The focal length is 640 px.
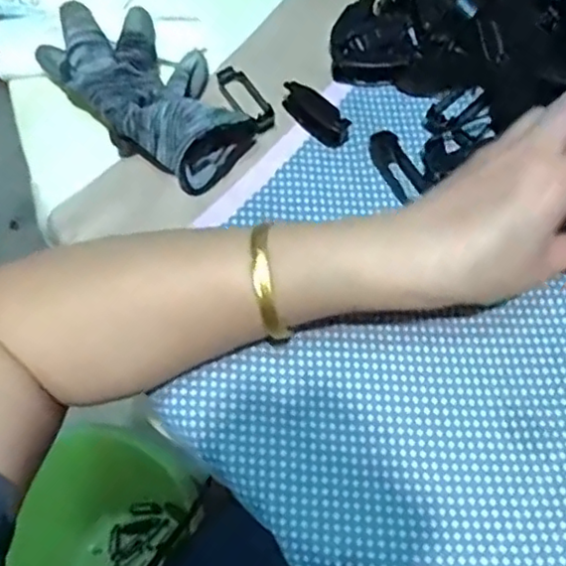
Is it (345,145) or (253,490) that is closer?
(253,490)

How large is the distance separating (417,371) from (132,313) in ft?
0.472

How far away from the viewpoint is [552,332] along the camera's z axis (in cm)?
32.7

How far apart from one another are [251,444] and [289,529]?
0.147 ft

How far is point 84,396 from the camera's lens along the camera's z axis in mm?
315

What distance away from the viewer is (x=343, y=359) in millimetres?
334

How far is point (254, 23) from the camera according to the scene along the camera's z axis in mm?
451

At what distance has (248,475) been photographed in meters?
0.315

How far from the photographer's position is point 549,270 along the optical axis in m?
0.292

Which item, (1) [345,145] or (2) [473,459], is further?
(1) [345,145]

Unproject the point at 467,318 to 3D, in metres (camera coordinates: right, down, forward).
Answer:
(0.100, 0.019, 0.336)

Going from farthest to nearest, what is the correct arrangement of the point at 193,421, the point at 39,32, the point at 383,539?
1. the point at 39,32
2. the point at 193,421
3. the point at 383,539

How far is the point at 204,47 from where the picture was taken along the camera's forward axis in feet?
1.456

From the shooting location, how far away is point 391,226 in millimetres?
289

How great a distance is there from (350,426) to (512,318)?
0.347 ft

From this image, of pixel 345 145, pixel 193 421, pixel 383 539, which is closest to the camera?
pixel 383 539

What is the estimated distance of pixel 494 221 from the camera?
27.2 centimetres

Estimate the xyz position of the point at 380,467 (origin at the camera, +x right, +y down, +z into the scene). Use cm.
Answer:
(4.8, 9.0, 30.8)

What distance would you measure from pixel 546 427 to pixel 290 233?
16.0 cm

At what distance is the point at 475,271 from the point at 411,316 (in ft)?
0.223

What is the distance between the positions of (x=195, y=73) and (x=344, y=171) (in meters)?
0.113

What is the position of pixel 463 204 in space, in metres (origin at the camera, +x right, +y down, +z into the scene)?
(0.081, -0.035, 0.279)

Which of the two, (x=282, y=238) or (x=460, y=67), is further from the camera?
(x=460, y=67)
